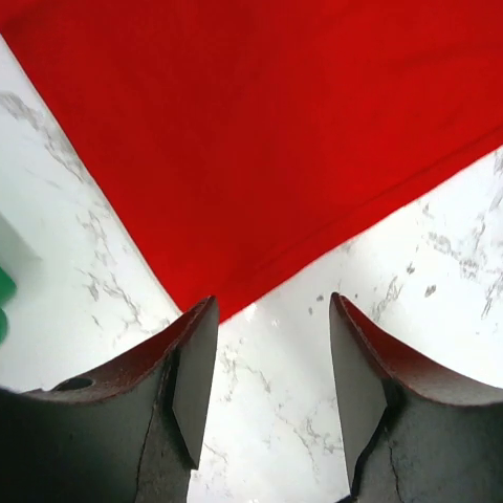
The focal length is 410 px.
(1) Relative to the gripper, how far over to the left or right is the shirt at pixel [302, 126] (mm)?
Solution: 19 mm right, more or less.
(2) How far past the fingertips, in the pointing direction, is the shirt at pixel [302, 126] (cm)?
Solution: That'd be 15 cm.
